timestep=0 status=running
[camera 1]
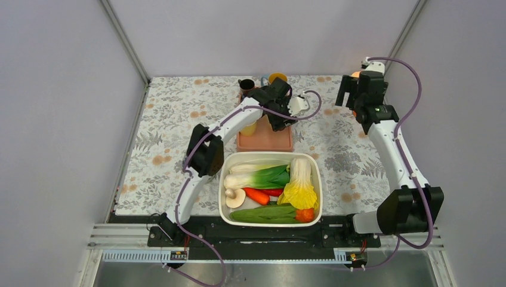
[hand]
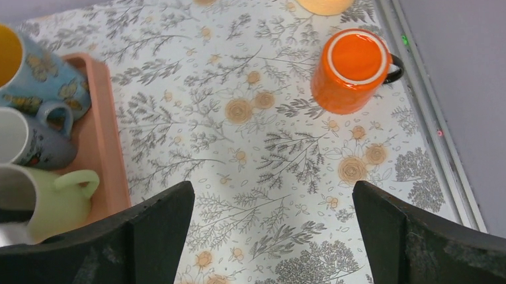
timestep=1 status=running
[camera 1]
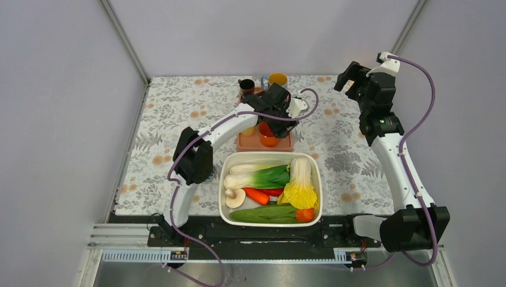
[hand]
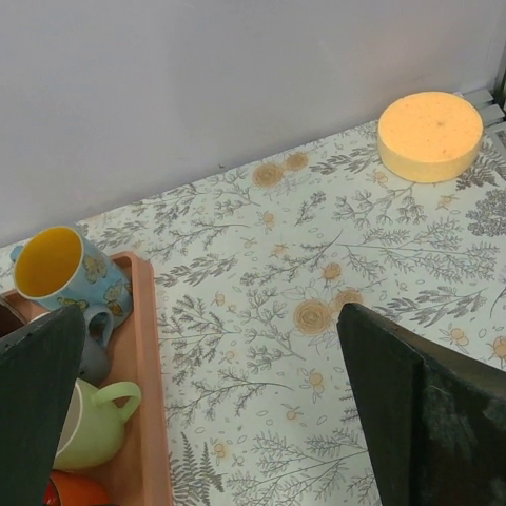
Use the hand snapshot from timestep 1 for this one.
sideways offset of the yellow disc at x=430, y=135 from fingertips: 23.5cm to the right.
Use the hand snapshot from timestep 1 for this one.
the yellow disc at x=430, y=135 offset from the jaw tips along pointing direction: 33.3cm.
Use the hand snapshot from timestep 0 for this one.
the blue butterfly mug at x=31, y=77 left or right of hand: Left.
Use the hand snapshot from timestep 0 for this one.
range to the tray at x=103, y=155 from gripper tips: 31.0cm.
